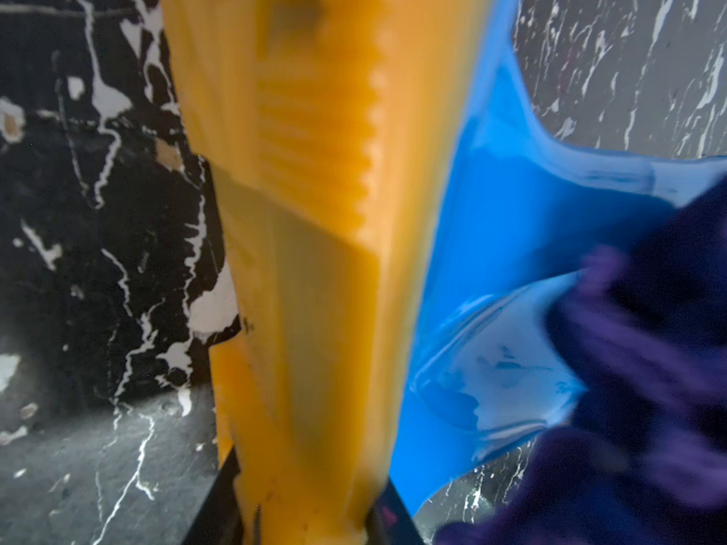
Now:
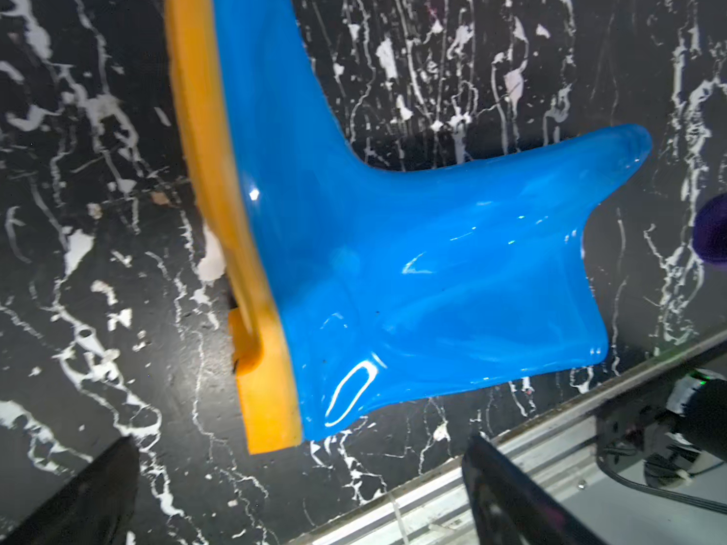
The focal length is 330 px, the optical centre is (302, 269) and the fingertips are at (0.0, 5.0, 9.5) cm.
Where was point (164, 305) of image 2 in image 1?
[102, 361]
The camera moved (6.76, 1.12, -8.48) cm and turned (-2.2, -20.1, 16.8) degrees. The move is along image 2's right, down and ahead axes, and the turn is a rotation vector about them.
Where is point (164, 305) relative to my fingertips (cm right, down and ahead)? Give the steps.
In image 1: (102, 361)
Lens distortion: small
With the camera's turn undone = (102, 361) rotated by (2.2, 20.1, -16.8) degrees = (264, 369)
Shift in x = 264 - 164 = 100 px
Pixels from centre = 264 - 302 = -38 px
Depth = (focal length * move right - pixels from centre * move ahead) / shift = (330 * 6.76 - (-38) * (-8.48)) / 100 = (2230.8 - 322.24) / 100 = 1908.56 / 100 = 19.1 cm
Right of the camera = (x - centre x) * depth / focal length = (164 - 302) * 19.1 / 330 = -8.0 cm
Down from the camera = (y - centre y) * depth / focal length = (305 - 269) * 19.1 / 330 = 2.1 cm
From the fingertips = (right, down, depth) - fingertips = (-8.0, 2.1, 19.1) - (0.0, 5.0, 9.5) = (-8.0, -2.9, 9.6) cm
Between the fingers? no
